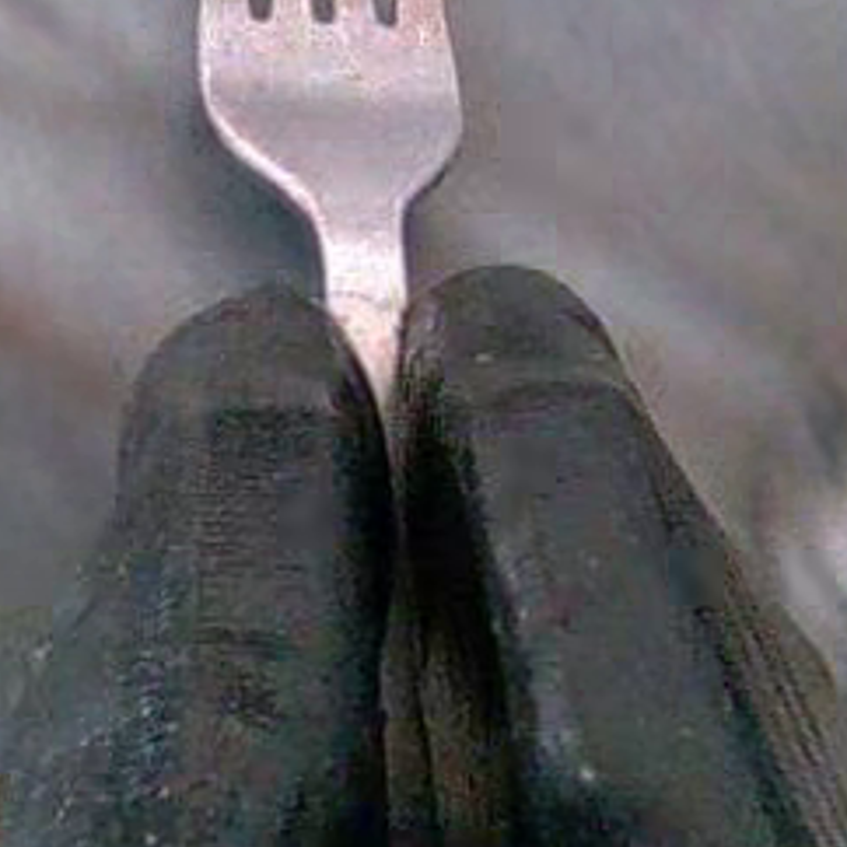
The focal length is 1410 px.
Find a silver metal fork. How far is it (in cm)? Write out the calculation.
Location: (341, 103)
Opposite edges: (201, 36), (441, 6)
Apparent size = √((441 − 201)² + (36 − 6)²) = 242 px
Actual size ≈ 2.3 cm
Distance = focal length × actual size / apparent size = 1410 × 2.3 / 242 = 13.4 cm
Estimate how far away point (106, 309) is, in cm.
11.8
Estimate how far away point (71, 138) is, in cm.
12.8
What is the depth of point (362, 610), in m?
0.064
